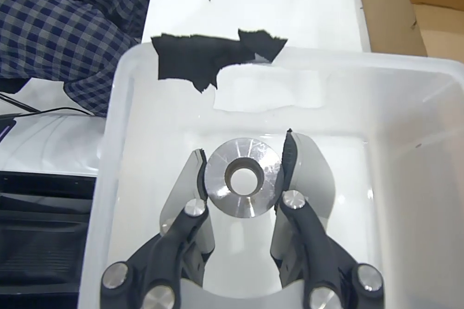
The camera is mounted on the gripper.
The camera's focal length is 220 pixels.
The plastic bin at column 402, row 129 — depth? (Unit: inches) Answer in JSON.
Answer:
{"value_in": 6.5}
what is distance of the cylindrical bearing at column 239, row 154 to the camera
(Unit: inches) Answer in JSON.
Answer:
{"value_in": 4.3}
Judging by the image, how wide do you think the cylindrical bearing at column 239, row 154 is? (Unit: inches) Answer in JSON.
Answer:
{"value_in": 1.5}
